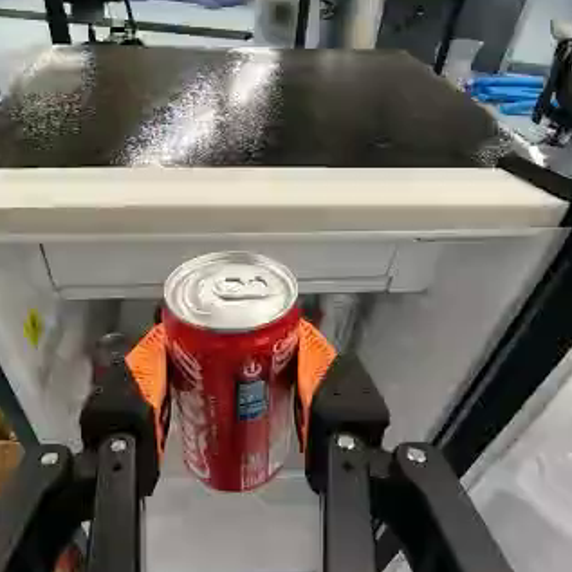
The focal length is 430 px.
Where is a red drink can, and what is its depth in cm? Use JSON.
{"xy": [231, 406], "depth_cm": 17.6}
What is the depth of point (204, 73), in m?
0.470
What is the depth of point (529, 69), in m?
2.783
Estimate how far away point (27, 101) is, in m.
0.392
